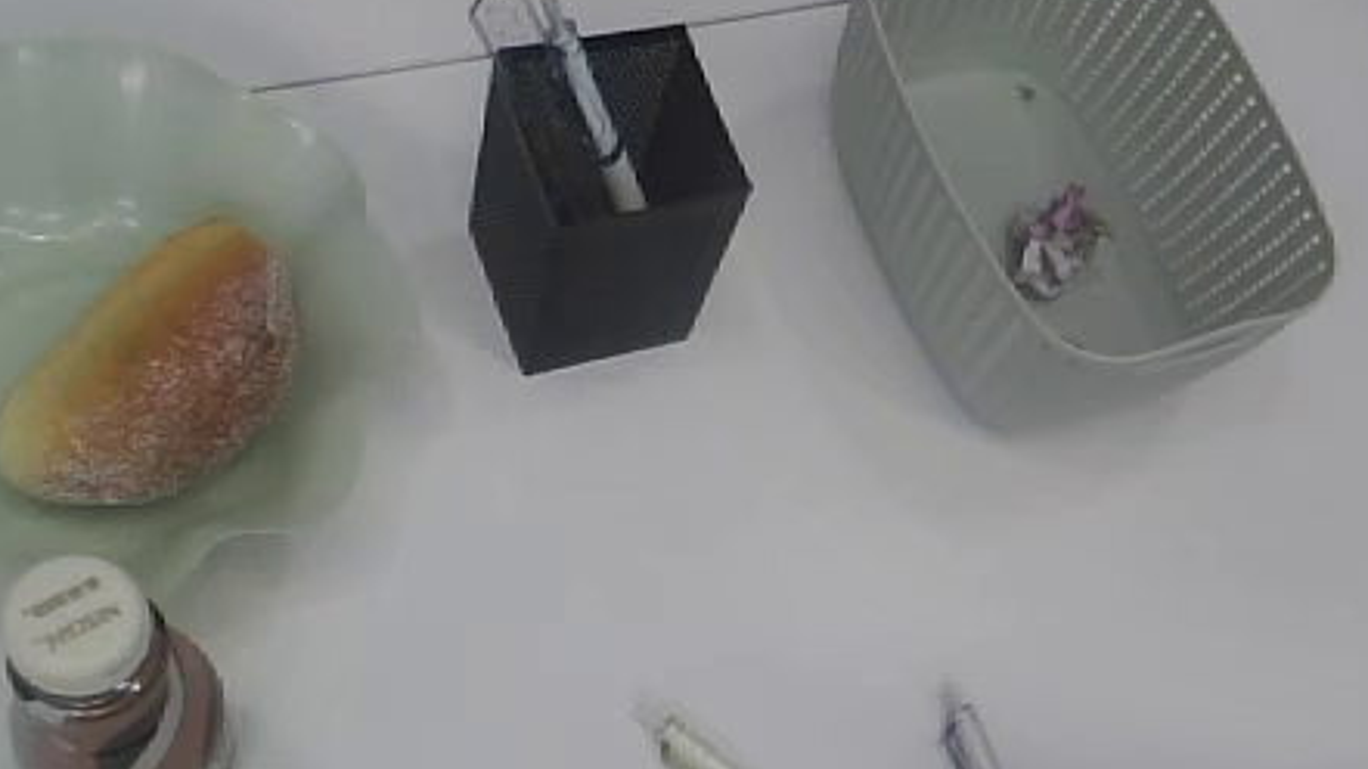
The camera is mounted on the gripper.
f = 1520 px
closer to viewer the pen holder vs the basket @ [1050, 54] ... The pen holder.
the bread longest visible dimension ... 112 mm.
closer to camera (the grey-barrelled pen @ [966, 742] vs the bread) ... The bread.
